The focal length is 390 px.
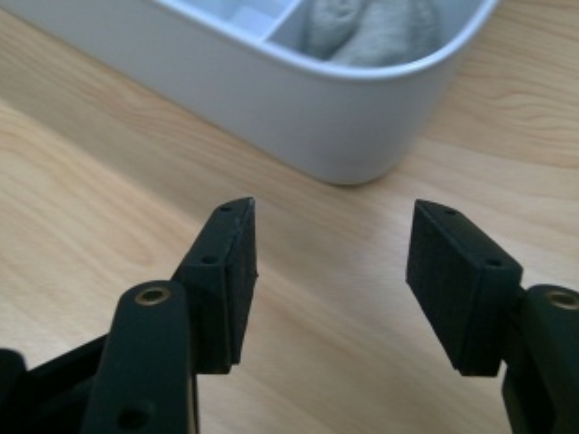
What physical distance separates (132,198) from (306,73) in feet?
0.36

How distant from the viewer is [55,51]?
0.21 m

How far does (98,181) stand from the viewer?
0.18 meters

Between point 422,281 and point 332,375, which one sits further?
point 332,375

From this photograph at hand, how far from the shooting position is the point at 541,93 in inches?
7.36

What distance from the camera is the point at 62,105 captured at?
19.9 centimetres

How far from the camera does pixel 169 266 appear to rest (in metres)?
0.16

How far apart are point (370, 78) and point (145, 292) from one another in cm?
7.2

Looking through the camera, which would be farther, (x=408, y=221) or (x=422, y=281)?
(x=408, y=221)

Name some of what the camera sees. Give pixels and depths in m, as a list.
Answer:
- cloth (371, 29): 0.149 m

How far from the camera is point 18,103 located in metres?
0.20

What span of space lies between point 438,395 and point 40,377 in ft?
0.41

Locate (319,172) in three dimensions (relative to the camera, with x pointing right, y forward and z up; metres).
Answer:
(0.012, 0.160, 0.018)

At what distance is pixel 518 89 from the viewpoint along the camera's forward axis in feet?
0.62

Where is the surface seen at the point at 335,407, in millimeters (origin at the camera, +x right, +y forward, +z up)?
(17, 140, -68)

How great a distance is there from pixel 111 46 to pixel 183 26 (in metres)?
0.07

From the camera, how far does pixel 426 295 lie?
0.307 feet
